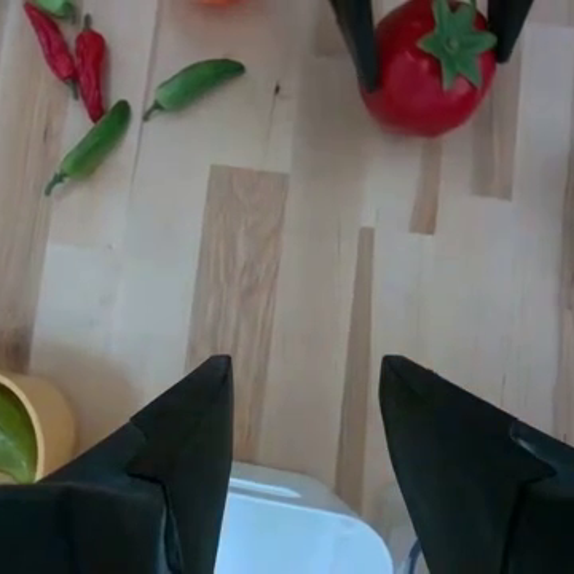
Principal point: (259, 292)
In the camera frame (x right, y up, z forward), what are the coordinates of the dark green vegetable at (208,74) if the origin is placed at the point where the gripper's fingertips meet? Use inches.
(-1.6, 5.7, 7.3)
